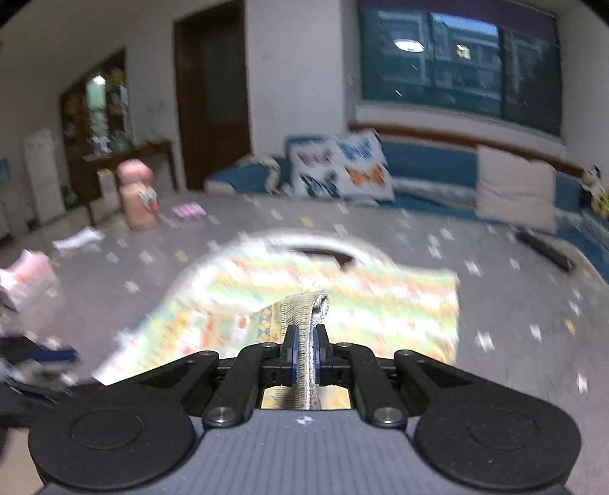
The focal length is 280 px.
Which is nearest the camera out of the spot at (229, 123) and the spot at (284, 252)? The spot at (284, 252)
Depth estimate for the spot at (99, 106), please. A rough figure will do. 3.0 metres
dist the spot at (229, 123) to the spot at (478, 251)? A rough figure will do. 2.5 metres
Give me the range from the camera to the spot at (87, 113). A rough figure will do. 3.0 metres
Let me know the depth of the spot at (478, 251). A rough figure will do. 0.4 metres
